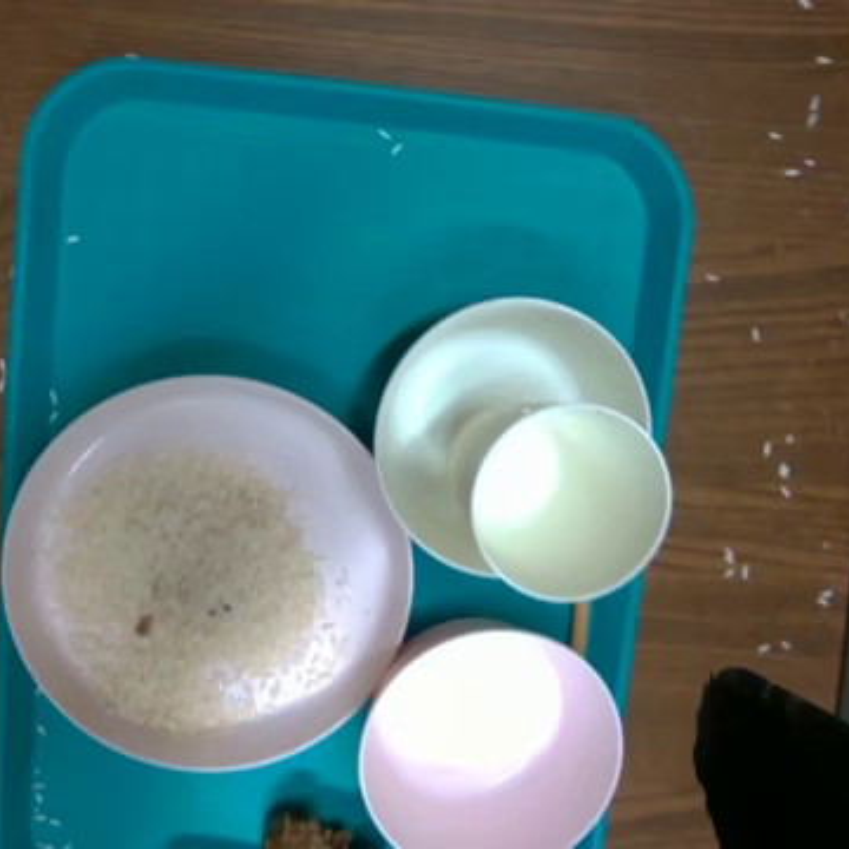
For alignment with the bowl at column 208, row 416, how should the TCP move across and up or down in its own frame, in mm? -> Left 58 mm, then down 78 mm.
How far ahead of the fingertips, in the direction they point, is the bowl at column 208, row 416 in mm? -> Around 246 mm.
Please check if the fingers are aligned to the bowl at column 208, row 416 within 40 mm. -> No.
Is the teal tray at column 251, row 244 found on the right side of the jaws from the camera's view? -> No.
